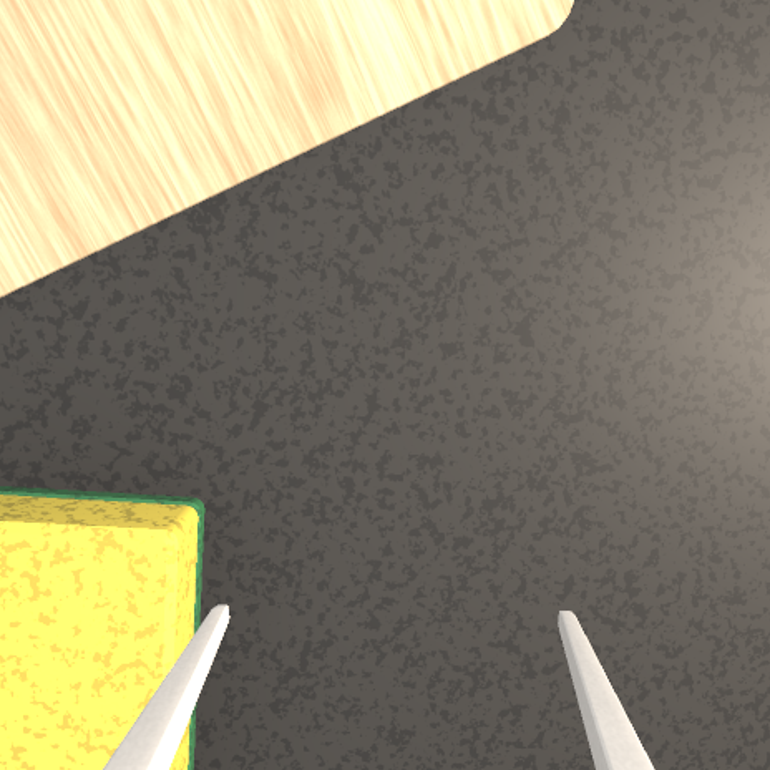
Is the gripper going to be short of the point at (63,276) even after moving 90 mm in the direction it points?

No

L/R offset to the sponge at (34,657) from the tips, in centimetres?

Left 8.4 cm

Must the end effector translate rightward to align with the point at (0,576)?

No

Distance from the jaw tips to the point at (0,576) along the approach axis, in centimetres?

0.6 cm

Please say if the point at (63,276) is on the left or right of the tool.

Left

